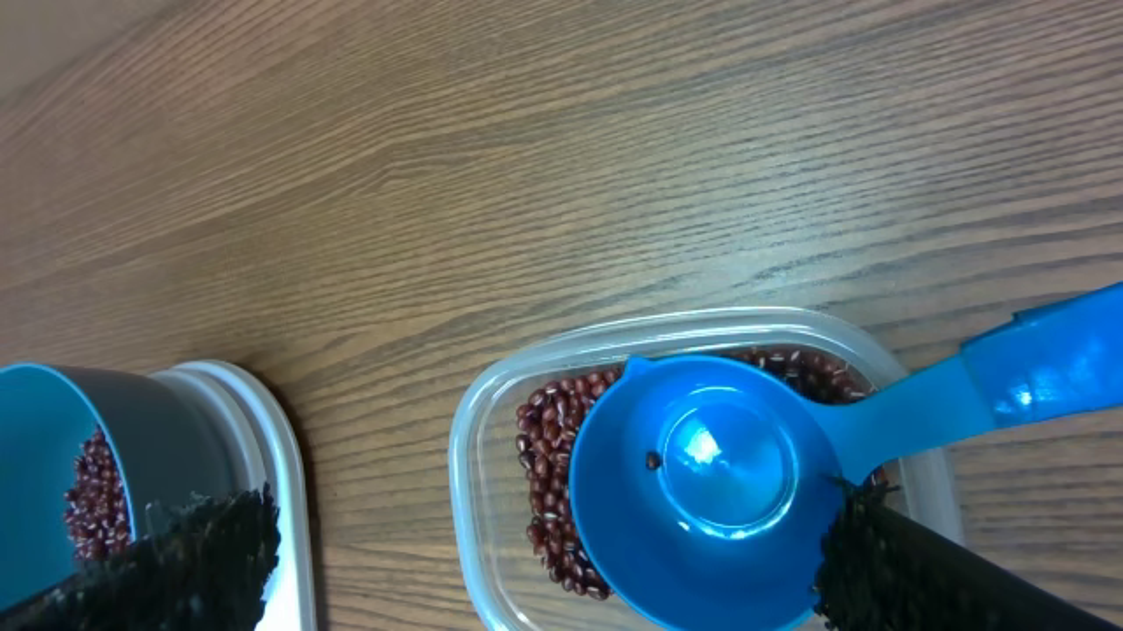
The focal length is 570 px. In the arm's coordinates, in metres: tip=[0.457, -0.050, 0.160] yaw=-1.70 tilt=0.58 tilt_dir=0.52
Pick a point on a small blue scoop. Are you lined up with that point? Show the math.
Small blue scoop: at (699, 528)
Spot straight below the gripper: (678, 420)
Error right in the picture ≈ 0.008 m
Error up in the picture ≈ -0.037 m
Picture right, in the arm's axes = (cos(yaw), sin(yaw)) = (cos(-1.70), sin(-1.70)) = (-0.129, -0.992)
Picture up, in the arm's axes = (-sin(yaw), cos(yaw)) = (0.992, -0.129)
Move = error right × picture right + error up × picture up = 0.008 × (-0.129, -0.992) + (-0.037) × (0.992, -0.129) = (-0.038, -0.003) m
Goal = tip + move = (0.457, -0.050) + (-0.038, -0.003) = (0.419, -0.053) m
Distance to move = √((-0.038)² + (-0.003)²) = 0.038 m
Lined up (within 0.02 m)? 0.038 ≥ 0.02, so no
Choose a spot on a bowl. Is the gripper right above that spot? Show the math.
Bowl: at (504, 602)
Spot straight below the gripper: (678, 420)
Error right in the picture ≈ -0.061 m
Error up in the picture ≈ -0.069 m
Picture right, in the arm's axes = (cos(yaw), sin(yaw)) = (cos(-1.70), sin(-1.70)) = (-0.129, -0.992)
Picture up, in the arm's axes = (-sin(yaw), cos(yaw)) = (0.992, -0.129)
Move = error right × picture right + error up × picture up = -0.061 × (-0.129, -0.992) + (-0.069) × (0.992, -0.129) = (-0.061, 0.069) m
Goal = tip + move = (0.457, -0.050) + (-0.061, 0.069) = (0.396, 0.019) m
Distance to move = √((-0.061)² + 0.069²) = 0.092 m
Lined up (within 0.02 m)? 0.092 ≥ 0.02, so no
